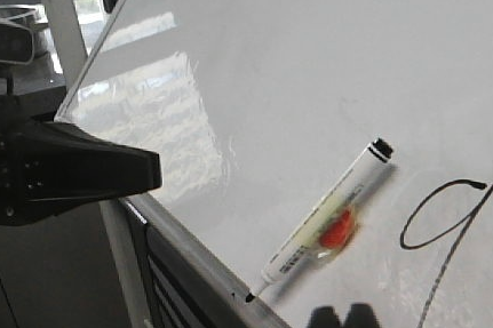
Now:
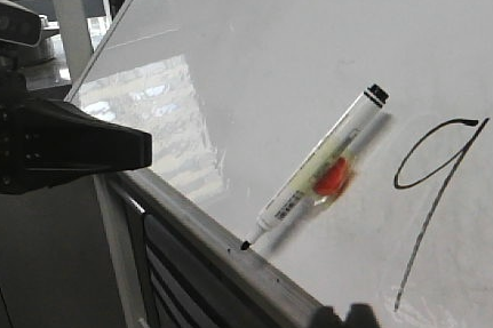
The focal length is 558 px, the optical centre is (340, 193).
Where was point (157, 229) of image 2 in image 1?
[159, 241]
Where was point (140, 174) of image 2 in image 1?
[140, 197]
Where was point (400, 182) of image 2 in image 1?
[407, 241]
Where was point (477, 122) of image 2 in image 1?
[485, 186]
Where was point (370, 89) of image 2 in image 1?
[374, 145]
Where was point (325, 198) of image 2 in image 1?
[330, 251]
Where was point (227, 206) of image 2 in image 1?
[230, 244]
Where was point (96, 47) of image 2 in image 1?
[90, 50]
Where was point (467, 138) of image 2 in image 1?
[475, 202]
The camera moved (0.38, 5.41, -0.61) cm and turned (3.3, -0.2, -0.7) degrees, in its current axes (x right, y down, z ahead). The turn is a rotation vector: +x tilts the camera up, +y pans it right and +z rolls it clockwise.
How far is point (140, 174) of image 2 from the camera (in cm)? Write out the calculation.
Match in image 1: (140, 197)
Lens distortion: small
Without the rotation = (140, 197) rotated by (-3.3, 0.2, 0.7) degrees = (142, 227)
Disparity in y = 227 - 174 = 53 px
Pixels from centre = 227 - 193 = 34 px
Depth = (focal length * move down - pixels from centre * move ahead) / disparity = (558 * 5.41 - 34 * (-0.61)) / 53 = (3018.78 - (-20.74)) / 53 = 3039.52 / 53 = 57.3 cm
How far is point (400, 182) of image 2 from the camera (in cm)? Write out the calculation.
Match in image 1: (407, 241)
Lens distortion: small
Without the rotation = (407, 241) rotated by (-3.3, 0.2, 0.7) degrees = (409, 274)
Disparity in y = 274 - 182 = 92 px
Pixels from centre = 274 - 193 = 81 px
Depth = (focal length * move down - pixels from centre * move ahead) / disparity = (558 * 5.41 - 81 * (-0.61)) / 92 = (3018.78 - (-49.41)) / 92 = 3068.19 / 92 = 33.3 cm
